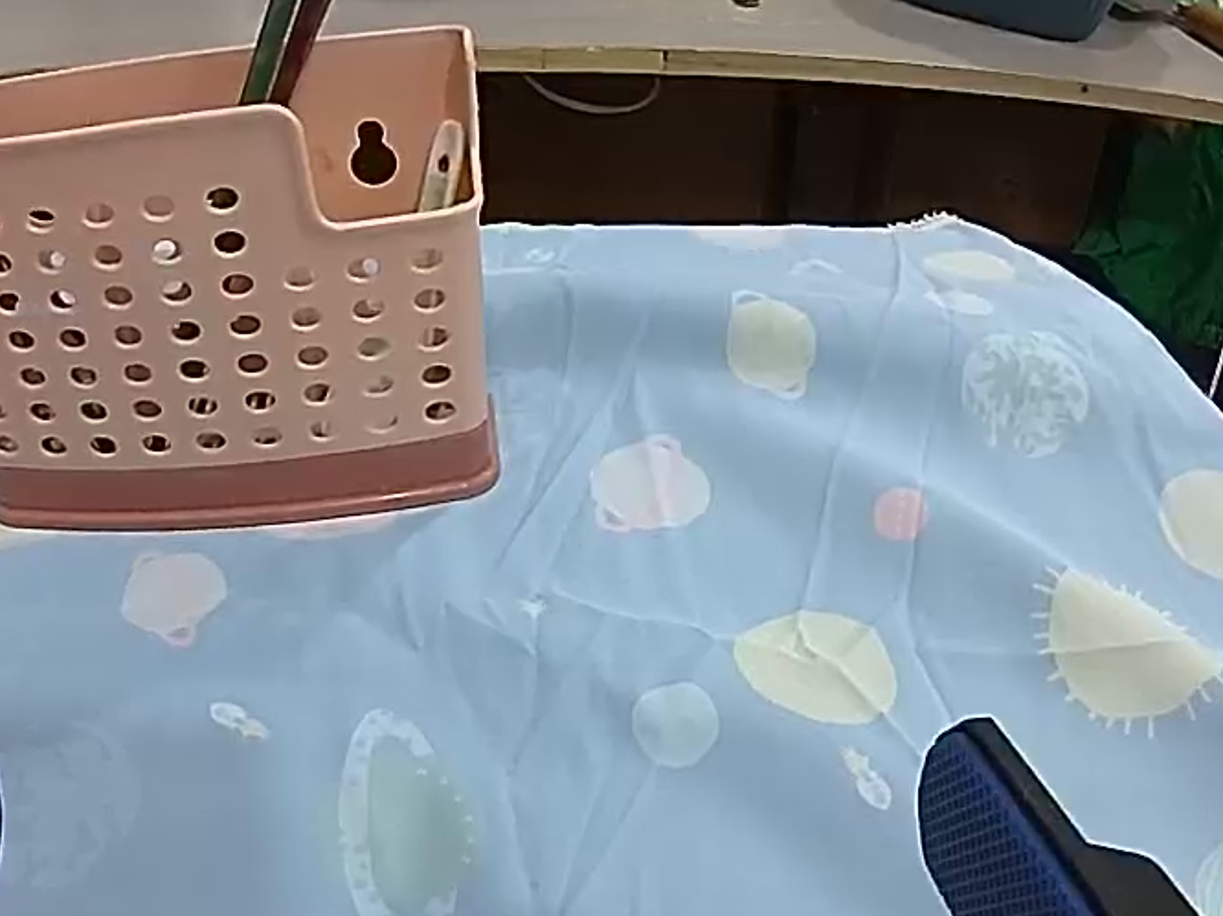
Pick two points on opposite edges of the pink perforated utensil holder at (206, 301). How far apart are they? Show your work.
Physical size ≈ 15.9 cm
Opposite edges: (170, 57), (225, 524)
Size in pixels = √((225 - 170)² + (524 - 57)²) = 470 px
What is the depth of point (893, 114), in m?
0.782
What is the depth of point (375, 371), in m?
0.360
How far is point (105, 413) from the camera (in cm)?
36.3
